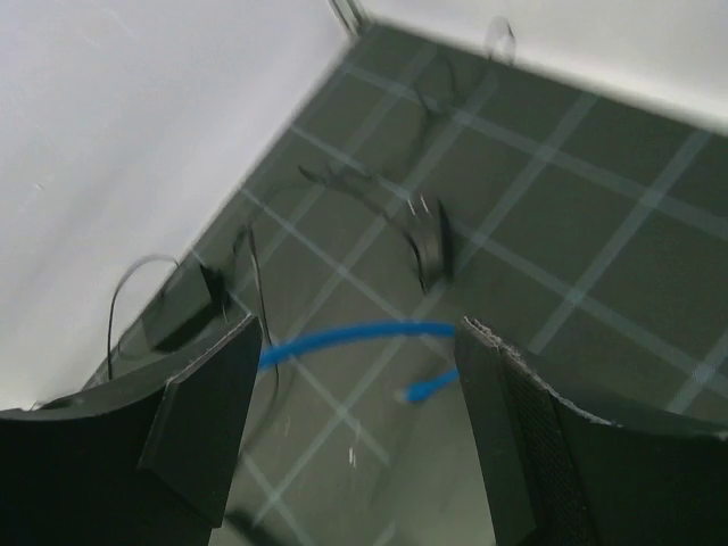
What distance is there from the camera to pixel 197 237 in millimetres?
616

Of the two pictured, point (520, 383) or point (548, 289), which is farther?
point (548, 289)

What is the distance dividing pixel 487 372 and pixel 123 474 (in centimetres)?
8.7

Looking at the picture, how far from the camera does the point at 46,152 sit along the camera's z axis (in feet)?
1.588

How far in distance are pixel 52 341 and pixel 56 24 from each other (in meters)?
0.401

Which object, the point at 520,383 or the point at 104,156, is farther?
the point at 104,156

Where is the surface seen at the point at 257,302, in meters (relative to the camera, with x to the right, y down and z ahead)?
(-0.128, 0.035, 0.529)

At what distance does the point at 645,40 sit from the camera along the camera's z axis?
371 millimetres

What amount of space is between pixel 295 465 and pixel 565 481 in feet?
1.353

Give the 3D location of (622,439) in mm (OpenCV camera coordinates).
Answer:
(33, 21, 57)

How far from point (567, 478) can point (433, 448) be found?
338 mm

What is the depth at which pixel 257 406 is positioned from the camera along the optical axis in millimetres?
482

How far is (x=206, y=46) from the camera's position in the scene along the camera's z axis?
536 millimetres

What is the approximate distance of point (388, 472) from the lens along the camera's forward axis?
1.309 feet

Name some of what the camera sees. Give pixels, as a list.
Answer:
- cable (354, 334)

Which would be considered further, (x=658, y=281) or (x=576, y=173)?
(x=576, y=173)

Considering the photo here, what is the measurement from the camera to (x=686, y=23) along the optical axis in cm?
33.5

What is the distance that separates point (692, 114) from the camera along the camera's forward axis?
0.390 meters
